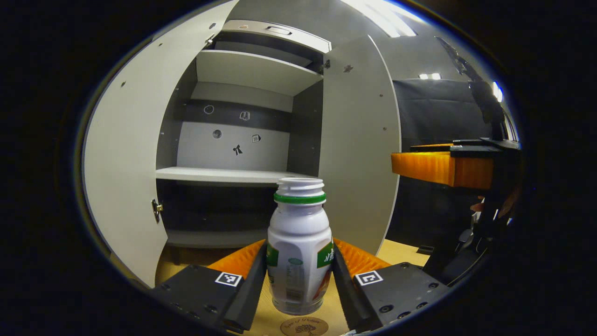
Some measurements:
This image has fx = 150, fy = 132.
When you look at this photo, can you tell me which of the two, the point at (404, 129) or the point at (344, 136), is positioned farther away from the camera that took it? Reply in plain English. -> In terms of distance to the camera, between the point at (404, 129) and the point at (344, 136) the larger belongs to the point at (404, 129).
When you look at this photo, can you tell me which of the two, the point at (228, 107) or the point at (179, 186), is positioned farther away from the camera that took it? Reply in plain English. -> In terms of distance to the camera, between the point at (228, 107) and the point at (179, 186) the larger belongs to the point at (228, 107).
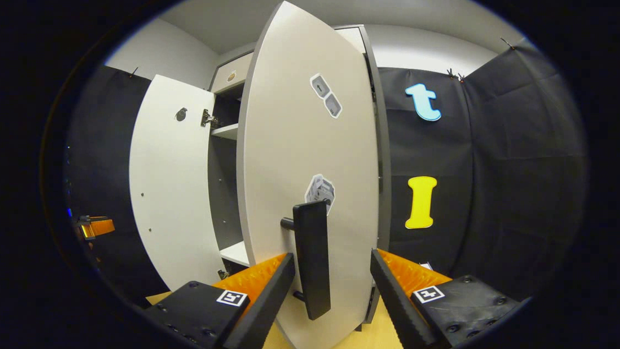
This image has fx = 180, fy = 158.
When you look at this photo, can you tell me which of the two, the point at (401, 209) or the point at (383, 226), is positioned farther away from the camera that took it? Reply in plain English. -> In terms of distance to the camera, between the point at (401, 209) and the point at (383, 226) the larger belongs to the point at (401, 209).
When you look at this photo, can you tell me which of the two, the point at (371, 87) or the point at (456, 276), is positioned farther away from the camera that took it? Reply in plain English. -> In terms of distance to the camera, between the point at (371, 87) and the point at (456, 276) the larger belongs to the point at (456, 276).
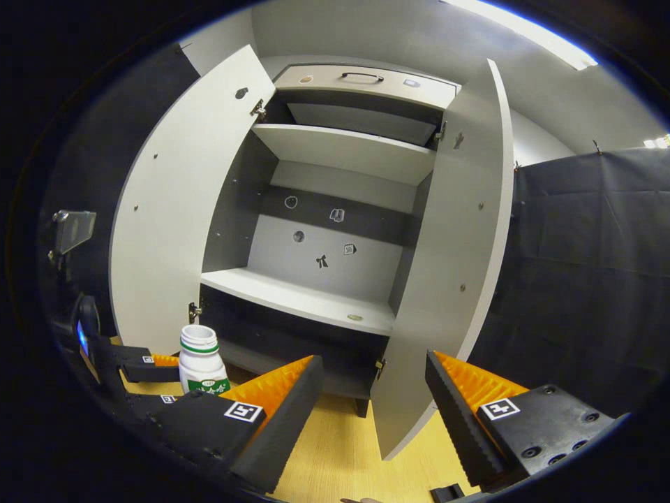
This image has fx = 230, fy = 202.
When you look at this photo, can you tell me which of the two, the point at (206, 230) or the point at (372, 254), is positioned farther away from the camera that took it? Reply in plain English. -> In terms of distance to the camera, between the point at (206, 230) and the point at (372, 254) the larger belongs to the point at (372, 254).
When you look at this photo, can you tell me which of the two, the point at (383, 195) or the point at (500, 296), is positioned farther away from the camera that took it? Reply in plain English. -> In terms of distance to the camera, between the point at (383, 195) and the point at (500, 296) the larger belongs to the point at (500, 296).
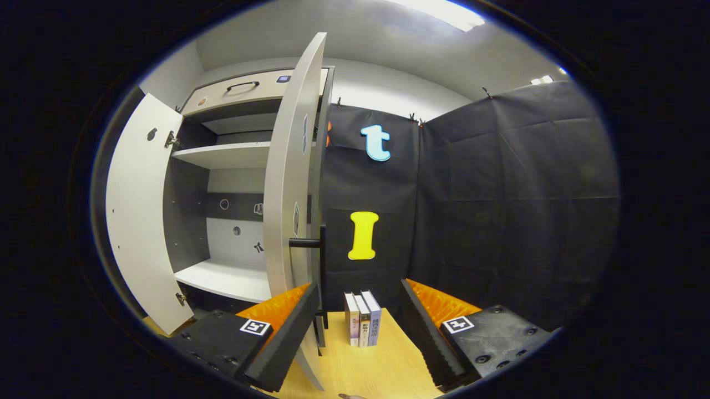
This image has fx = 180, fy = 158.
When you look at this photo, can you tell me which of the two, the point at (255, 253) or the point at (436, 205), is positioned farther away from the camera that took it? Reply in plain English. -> In terms of distance to the camera, between the point at (255, 253) and the point at (436, 205) the larger belongs to the point at (436, 205).
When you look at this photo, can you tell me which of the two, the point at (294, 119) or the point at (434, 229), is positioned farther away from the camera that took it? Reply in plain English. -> In terms of distance to the camera, between the point at (294, 119) and the point at (434, 229) the larger belongs to the point at (434, 229).
